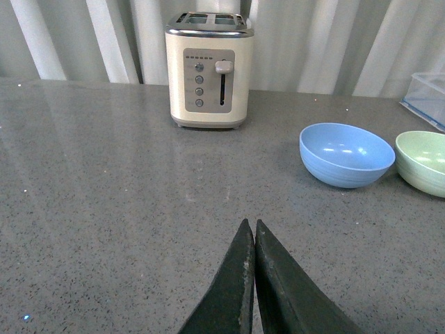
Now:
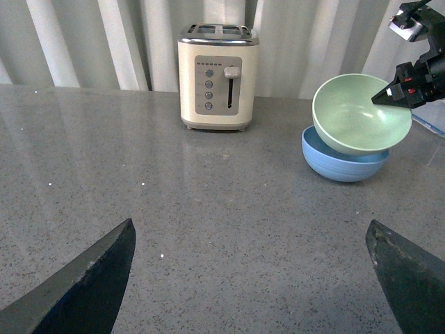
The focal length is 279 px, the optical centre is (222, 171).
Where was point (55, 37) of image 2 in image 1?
[38, 26]
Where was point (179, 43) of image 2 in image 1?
[167, 34]
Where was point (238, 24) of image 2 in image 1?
[233, 12]
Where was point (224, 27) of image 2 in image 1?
[217, 16]
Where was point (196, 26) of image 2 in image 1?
[187, 14]
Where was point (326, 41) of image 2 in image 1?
[327, 31]
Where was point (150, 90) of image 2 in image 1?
[141, 83]
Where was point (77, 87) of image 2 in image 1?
[63, 80]
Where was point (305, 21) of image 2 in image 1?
[305, 9]
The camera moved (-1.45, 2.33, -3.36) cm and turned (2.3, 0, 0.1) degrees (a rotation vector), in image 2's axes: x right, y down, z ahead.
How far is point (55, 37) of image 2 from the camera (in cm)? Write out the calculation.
Same point in image 1: (38, 26)
Lens distortion: small
Without the rotation = (38, 26) rotated by (-2.3, 0, -0.1) degrees = (41, 40)
Parallax in x = 41 - 55 = -14 px
Pixels from centre = 41 - 222 = -181 px
Depth = (focal length * move right - pixels from centre * move ahead) / parallax = (279 * (-1.45) - (-181) * (-3.36)) / (-14) = (-404.55 - 608.16) / (-14) = -1012.71 / (-14) = 72.3 cm
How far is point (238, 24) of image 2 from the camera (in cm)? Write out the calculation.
Same point in image 1: (233, 12)
Lens distortion: small
Without the rotation = (233, 12) rotated by (-2.3, 0, -0.1) degrees = (233, 26)
Parallax in x = 233 - 238 = -5 px, too small to triangulate
Depth ~ 67.6 cm
